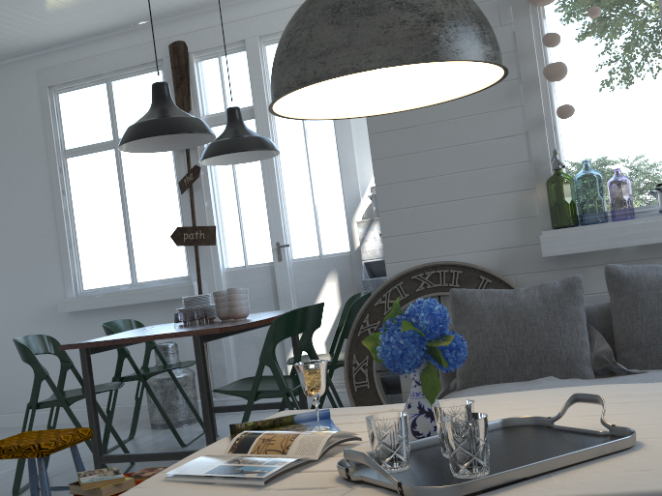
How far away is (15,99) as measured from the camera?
844cm

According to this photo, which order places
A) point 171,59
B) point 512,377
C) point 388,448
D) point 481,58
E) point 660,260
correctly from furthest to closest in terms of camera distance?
point 171,59 → point 660,260 → point 512,377 → point 481,58 → point 388,448

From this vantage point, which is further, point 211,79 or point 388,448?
point 211,79

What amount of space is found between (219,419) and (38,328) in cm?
230

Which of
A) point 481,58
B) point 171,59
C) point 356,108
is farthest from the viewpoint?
point 171,59

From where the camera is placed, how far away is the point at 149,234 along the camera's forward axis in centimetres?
807

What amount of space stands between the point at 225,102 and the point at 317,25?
5951 mm

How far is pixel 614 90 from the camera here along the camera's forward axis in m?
4.58

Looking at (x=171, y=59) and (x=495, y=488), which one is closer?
(x=495, y=488)

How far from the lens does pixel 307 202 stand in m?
7.59

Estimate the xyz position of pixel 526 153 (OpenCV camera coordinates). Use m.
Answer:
(1.04, -0.50, 4.66)

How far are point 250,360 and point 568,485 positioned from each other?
629cm

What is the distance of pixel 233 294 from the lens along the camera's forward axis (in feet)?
18.1

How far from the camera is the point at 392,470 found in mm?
1817

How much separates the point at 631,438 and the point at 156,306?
658 centimetres

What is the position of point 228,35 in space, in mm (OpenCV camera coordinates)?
(-917, -1907, 7707)

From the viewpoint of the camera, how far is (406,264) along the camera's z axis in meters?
4.86

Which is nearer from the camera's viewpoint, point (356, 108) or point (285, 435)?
point (285, 435)

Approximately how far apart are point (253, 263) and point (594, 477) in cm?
624

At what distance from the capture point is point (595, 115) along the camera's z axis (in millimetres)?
4614

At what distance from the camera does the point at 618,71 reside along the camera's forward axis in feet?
15.0

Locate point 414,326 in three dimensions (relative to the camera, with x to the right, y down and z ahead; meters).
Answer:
(0.20, 0.19, 2.10)

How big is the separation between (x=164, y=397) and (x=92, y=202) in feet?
7.26
